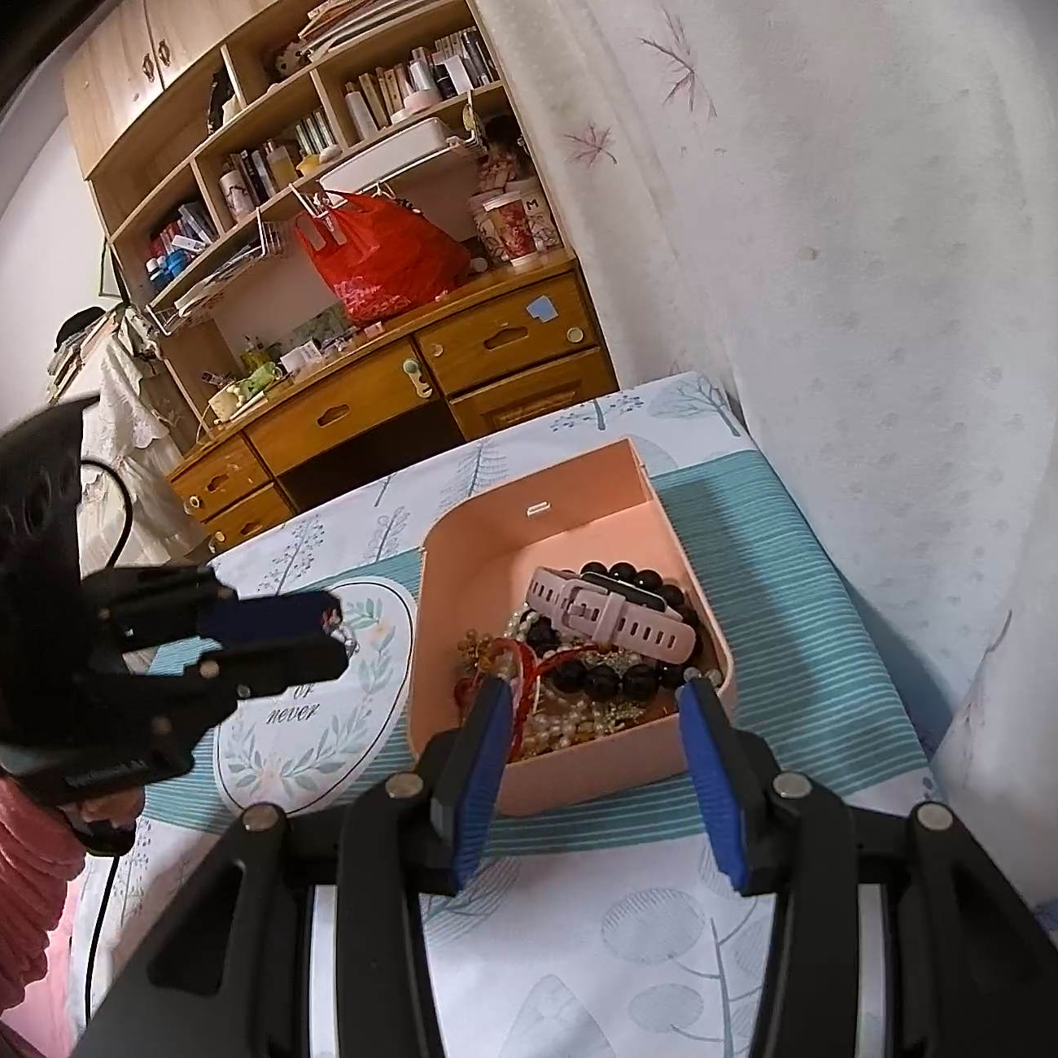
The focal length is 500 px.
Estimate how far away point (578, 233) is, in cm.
51.7
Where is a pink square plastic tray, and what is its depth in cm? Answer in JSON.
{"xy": [463, 561], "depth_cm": 29.9}
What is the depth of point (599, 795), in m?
0.186
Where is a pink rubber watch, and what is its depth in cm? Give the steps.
Pixel: (614, 614)
Opposite edges: (528, 588), (694, 651)
Apparent size = √((694 − 528)² + (651 − 588)²) = 178 px
Real size ≈ 6.9 cm
Distance = focal length × real size / apparent size = 500 × 6.9 / 178 = 19.4 cm
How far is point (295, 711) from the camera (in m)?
0.277
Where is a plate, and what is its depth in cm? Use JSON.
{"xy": [325, 708], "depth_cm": 27.2}
